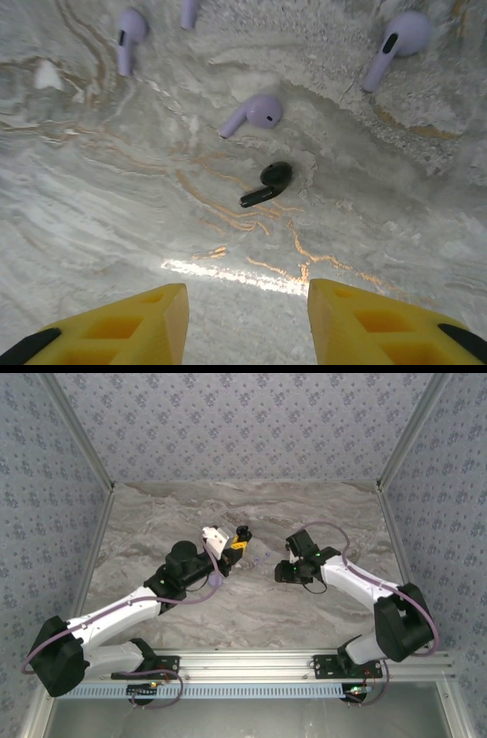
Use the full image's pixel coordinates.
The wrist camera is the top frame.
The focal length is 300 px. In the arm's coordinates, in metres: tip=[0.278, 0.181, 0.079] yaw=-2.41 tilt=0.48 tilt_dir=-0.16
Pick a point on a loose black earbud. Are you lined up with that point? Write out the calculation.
Loose black earbud: pixel (268, 183)
Where the gripper would land: (284, 241)
Gap right in the image ≈ -0.005 m
Gap up in the image ≈ 0.032 m
Image right, in the arm's axes = (cos(yaw), sin(yaw)) = (cos(-2.41), sin(-2.41)) = (-0.744, -0.668)
Image up, in the arm's axes = (-sin(yaw), cos(yaw)) = (0.668, -0.744)
Move = gap right * image right + gap up * image up = -0.005 * (-0.744, -0.668) + 0.032 * (0.668, -0.744) = (0.025, -0.020) m
Target = tip + move = (0.278, 0.181) + (0.025, -0.020) = (0.303, 0.161) m
Length of the move = sqrt(0.025^2 + (-0.020)^2) = 0.032 m
Lined up (within 0.02 m)? 0.032 >= 0.02, so no
